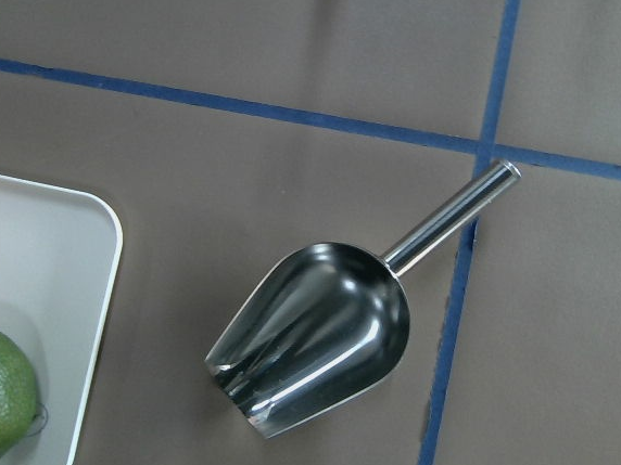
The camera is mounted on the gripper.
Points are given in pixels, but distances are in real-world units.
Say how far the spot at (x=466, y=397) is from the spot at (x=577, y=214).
About 5.8 inches.

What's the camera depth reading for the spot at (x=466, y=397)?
About 13.6 inches.

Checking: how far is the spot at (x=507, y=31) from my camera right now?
About 14.1 inches.

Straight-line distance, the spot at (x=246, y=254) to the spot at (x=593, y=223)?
About 9.4 inches.

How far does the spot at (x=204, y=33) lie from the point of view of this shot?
About 14.8 inches.

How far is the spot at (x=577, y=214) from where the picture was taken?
About 13.7 inches.

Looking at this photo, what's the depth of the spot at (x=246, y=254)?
About 14.3 inches.

